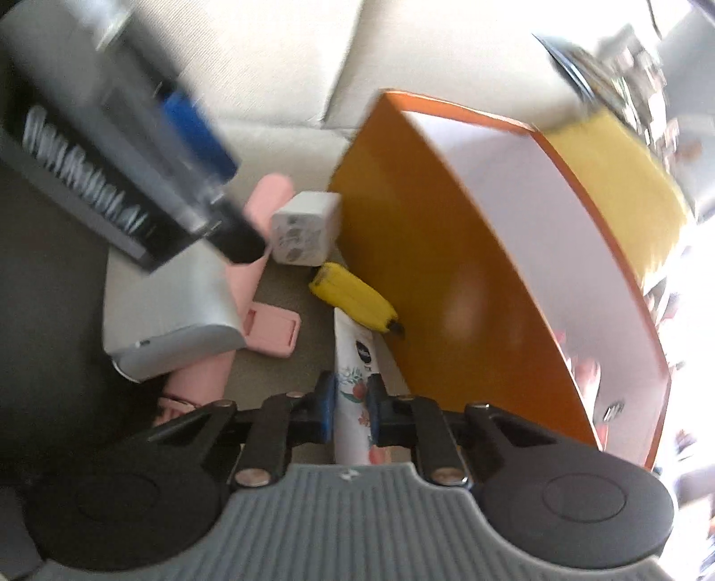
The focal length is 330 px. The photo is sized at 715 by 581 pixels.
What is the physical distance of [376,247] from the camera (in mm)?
226

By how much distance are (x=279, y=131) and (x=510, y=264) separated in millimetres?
308

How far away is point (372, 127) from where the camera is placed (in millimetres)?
194

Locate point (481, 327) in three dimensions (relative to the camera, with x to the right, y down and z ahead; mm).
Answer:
(71, 10, 171)

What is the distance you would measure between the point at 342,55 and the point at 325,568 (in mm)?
445

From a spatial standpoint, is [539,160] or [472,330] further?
[539,160]

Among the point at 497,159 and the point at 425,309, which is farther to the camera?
the point at 497,159

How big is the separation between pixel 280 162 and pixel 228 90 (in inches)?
4.54

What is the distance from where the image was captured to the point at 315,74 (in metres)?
0.330

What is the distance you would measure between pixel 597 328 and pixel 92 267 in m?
0.460

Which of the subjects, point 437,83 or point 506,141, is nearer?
point 506,141

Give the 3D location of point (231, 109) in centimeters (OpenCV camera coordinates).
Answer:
(-13.3, -22.8, 32.0)

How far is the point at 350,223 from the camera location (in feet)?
0.802

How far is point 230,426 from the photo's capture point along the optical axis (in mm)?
82

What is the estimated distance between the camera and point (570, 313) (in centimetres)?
32.1

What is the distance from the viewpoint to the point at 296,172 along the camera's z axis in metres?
0.313

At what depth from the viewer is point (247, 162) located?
0.292m
